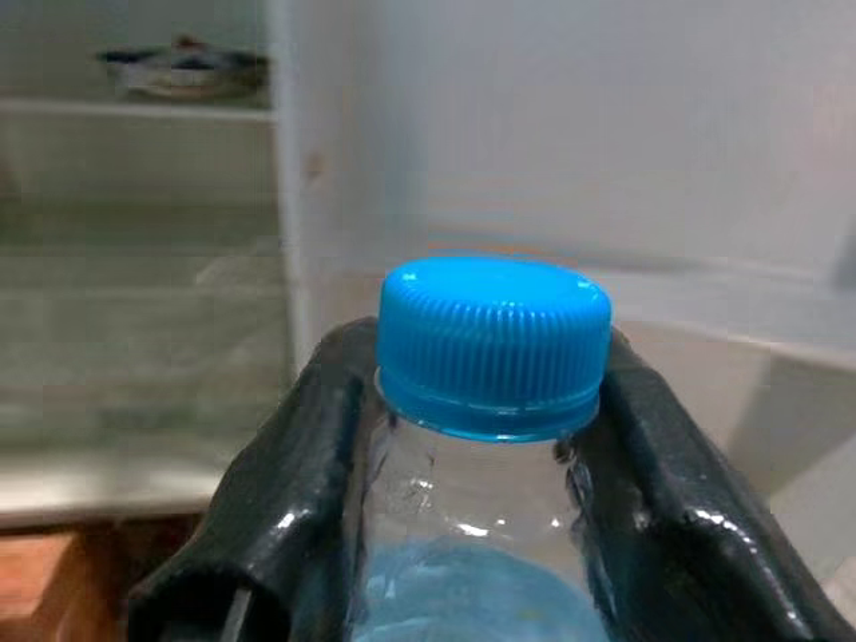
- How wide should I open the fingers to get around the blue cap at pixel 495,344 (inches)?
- 1.1in
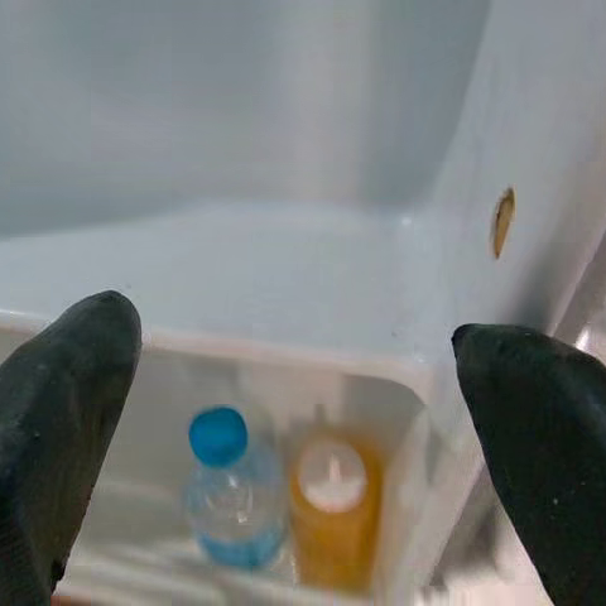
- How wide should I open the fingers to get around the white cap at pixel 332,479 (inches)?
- 1.4in
